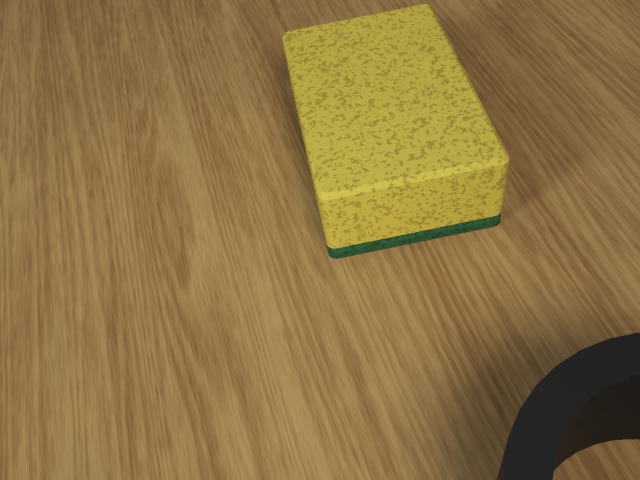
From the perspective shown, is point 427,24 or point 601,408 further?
point 427,24

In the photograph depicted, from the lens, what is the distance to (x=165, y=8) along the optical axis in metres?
0.42

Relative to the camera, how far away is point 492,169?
247 mm

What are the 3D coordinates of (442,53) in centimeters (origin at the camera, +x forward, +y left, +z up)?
(28.9, -5.4, 8.3)

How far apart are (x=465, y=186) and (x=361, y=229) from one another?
0.04 metres

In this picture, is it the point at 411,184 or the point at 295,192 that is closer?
the point at 411,184

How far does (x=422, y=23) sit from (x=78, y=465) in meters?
0.24

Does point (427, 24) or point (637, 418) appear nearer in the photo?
point (637, 418)

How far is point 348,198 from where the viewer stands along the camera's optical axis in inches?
9.67

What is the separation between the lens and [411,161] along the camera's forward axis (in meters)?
0.25

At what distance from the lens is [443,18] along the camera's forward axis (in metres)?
0.37

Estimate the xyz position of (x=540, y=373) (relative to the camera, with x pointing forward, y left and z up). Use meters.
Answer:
(0.231, -0.078, -0.047)

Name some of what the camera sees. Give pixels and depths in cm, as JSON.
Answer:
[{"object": "sponge", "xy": [393, 132], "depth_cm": 26.1}]

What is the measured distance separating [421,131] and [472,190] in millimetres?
31

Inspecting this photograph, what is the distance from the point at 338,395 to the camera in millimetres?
235

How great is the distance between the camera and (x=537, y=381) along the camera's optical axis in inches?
9.03

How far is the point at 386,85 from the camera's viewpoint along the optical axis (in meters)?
0.28

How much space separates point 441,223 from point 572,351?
2.76 inches
